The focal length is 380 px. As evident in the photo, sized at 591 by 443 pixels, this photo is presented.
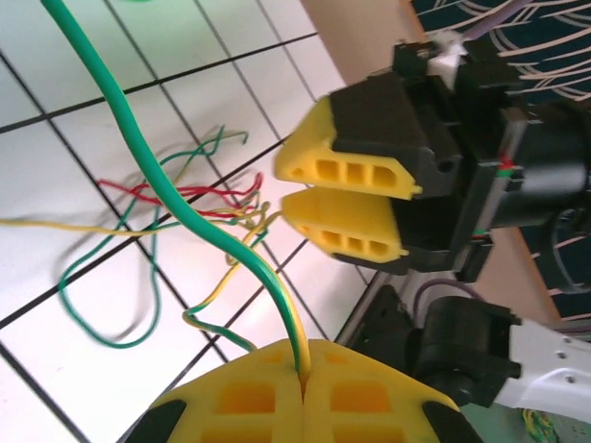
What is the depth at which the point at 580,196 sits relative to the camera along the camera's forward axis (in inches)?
6.21

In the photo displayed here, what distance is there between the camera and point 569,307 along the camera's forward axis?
0.600m

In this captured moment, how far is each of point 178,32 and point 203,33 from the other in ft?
0.101

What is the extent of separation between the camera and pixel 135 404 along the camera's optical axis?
24.8 cm

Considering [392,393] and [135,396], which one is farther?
[135,396]

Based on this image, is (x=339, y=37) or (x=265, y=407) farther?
(x=339, y=37)

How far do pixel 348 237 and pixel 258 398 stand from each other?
0.127 m

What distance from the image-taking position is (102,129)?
0.281m

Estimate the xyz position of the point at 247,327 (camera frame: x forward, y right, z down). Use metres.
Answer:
(0.324, -0.041, 0.090)

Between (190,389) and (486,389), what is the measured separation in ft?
1.005

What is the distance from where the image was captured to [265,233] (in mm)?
363

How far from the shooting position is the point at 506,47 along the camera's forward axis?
0.479 metres

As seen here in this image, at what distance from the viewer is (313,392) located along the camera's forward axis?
6.7cm

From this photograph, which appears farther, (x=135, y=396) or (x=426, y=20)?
(x=426, y=20)

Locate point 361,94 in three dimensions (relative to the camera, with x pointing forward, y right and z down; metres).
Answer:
(0.164, 0.029, -0.055)

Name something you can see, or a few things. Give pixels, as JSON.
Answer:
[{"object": "green-and-yellow cable", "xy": [219, 228]}]

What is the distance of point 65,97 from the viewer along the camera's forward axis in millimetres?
268

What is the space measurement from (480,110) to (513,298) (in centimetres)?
60.3
